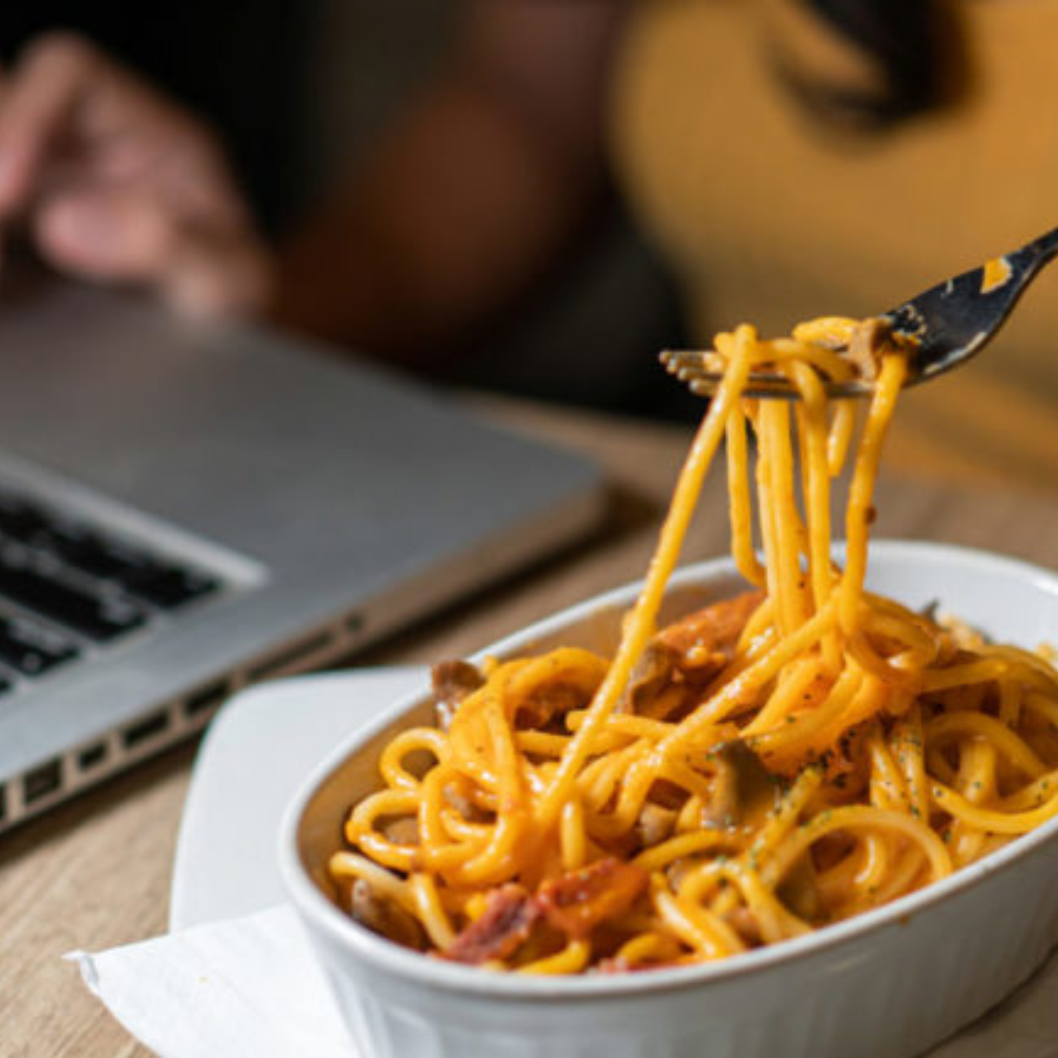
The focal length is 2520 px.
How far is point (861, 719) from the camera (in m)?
0.481
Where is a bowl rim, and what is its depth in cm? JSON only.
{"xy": [778, 951], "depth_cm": 42.3}
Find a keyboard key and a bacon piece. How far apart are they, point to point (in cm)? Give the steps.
Keyboard key: pixel (62, 602), depth: about 58.6 cm
Bacon piece: pixel (687, 656), depth: about 50.1 cm
Gap across the image: about 14.0 cm
Depth gap = 58.6 - 50.1 = 8.5 cm
Distance = sqrt(gap across the image^2 + depth gap^2) = sqrt(14.0^2 + 8.5^2) = 16.4 cm
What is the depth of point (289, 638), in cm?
58.4
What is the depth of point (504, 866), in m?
0.462
